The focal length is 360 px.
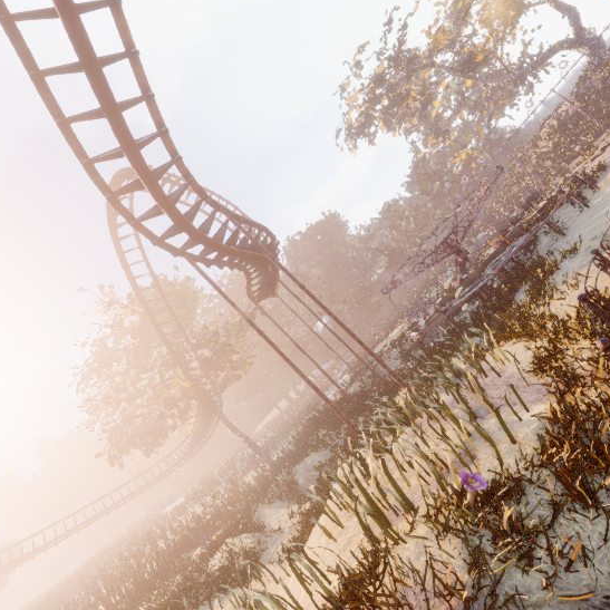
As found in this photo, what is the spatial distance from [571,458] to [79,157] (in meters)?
11.6

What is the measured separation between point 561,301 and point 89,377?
3141 cm

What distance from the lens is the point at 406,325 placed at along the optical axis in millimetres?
36035

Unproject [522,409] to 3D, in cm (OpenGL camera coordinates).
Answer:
(412, -198, -676)

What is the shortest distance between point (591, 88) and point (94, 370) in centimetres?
5501

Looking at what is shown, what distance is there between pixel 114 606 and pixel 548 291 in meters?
24.1

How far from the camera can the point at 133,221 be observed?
33.4 feet

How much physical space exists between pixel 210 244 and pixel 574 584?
11091mm

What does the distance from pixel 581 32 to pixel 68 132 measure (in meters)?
54.3

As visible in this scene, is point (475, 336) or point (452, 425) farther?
point (475, 336)

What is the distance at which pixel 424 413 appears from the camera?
10117mm

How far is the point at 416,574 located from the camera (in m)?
4.41

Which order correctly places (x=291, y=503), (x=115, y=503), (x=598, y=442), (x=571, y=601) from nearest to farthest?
(x=571, y=601) → (x=598, y=442) → (x=291, y=503) → (x=115, y=503)

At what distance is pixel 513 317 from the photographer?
10.9m

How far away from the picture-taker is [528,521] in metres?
4.49

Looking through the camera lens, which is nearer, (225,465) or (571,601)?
(571,601)

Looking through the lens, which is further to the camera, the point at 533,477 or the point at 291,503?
the point at 291,503

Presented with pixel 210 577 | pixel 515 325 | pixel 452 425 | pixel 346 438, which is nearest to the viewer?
pixel 452 425

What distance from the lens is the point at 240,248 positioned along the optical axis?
46.6 feet

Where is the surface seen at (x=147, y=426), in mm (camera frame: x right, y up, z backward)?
(-12867, -9919, -29561)

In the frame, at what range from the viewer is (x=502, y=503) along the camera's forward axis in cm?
470

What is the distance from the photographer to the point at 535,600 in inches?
140

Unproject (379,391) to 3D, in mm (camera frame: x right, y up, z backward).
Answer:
(4530, -5256, -21709)
